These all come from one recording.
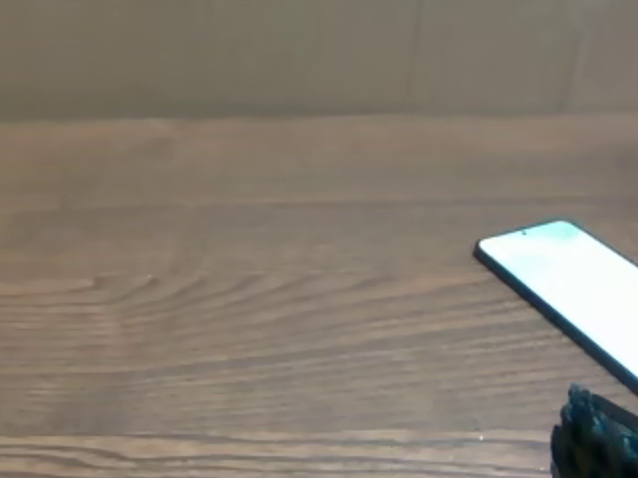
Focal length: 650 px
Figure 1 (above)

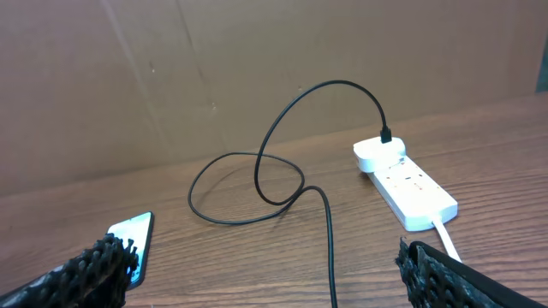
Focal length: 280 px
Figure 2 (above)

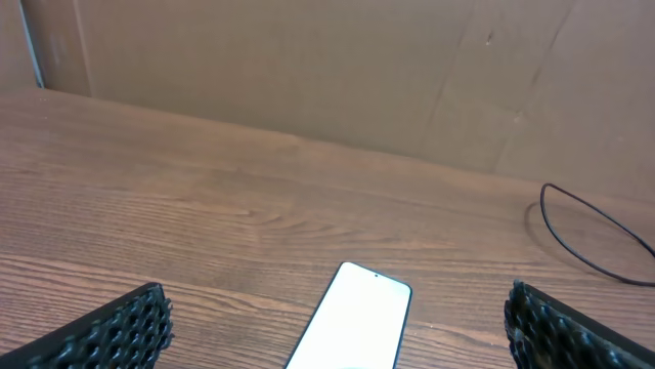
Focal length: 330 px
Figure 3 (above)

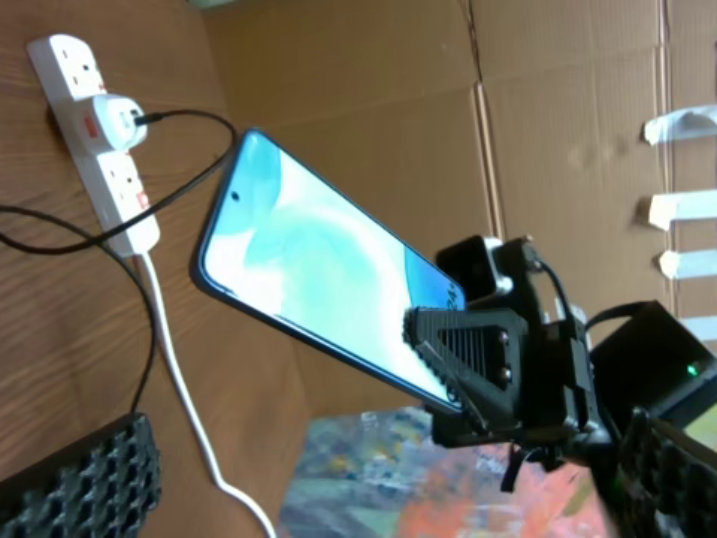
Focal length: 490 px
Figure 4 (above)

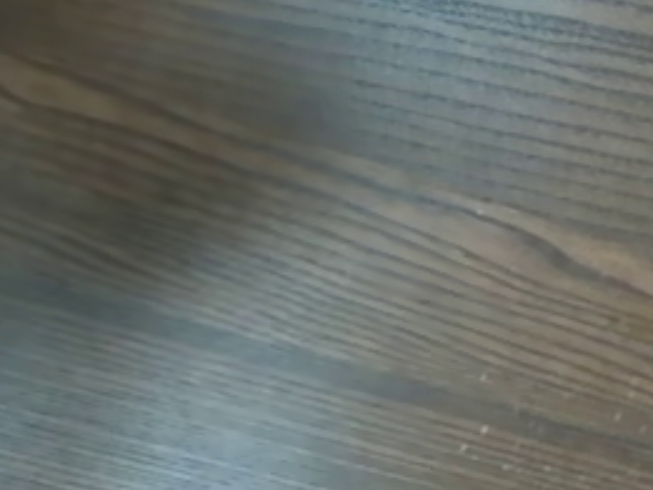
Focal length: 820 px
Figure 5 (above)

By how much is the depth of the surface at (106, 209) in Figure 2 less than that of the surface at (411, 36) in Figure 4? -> 26.5cm
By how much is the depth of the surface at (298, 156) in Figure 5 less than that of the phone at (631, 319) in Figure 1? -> 10.8cm
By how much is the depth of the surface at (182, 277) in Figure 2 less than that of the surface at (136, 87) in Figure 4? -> 24.7cm
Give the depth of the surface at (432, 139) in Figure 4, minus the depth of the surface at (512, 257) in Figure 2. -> 59.0cm
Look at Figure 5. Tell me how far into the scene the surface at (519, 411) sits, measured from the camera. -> 31.5cm
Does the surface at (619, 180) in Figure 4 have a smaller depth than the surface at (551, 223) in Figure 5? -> no
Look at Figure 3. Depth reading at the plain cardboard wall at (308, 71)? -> 57.3cm
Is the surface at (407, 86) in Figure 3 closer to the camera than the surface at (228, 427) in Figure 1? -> no
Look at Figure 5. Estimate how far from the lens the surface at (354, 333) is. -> 29.8cm
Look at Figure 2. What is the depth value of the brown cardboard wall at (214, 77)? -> 58.7cm
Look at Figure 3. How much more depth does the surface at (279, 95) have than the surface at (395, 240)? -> 20.0cm
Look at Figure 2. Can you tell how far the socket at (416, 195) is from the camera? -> 33.7cm
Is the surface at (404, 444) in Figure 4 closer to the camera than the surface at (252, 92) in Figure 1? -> no
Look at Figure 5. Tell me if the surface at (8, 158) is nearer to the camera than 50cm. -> yes
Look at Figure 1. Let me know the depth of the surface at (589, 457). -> 8.7cm
